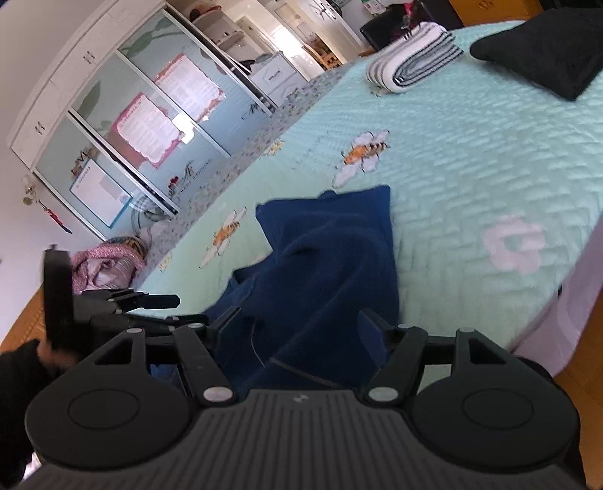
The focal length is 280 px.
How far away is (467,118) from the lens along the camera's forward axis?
0.942ft

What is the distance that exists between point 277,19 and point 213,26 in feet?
2.86

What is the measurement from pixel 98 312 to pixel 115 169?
8.255ft

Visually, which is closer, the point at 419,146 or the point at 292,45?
the point at 419,146

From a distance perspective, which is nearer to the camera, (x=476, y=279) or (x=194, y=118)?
(x=476, y=279)

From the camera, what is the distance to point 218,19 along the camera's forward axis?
2091 mm

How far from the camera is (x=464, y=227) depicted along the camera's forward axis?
0.21 meters

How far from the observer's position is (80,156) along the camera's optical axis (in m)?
1.93

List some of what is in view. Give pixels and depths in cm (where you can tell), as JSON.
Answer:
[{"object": "crumpled navy garment", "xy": [332, 264]}, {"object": "bed", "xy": [471, 158], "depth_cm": 24.5}]

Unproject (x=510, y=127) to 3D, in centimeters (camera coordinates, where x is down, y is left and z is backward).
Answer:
(-12.8, -22.5, -22.3)

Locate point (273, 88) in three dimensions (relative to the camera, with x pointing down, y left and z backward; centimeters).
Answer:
(-140.2, 26.2, -222.5)

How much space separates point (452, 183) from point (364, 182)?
0.14 m

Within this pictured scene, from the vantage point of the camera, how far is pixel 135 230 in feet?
7.87

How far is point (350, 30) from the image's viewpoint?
201.9 centimetres

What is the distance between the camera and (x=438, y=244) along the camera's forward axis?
21.6 centimetres

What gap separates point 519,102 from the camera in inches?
9.05

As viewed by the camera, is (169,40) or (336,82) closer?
(336,82)

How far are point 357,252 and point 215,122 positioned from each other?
2.46m
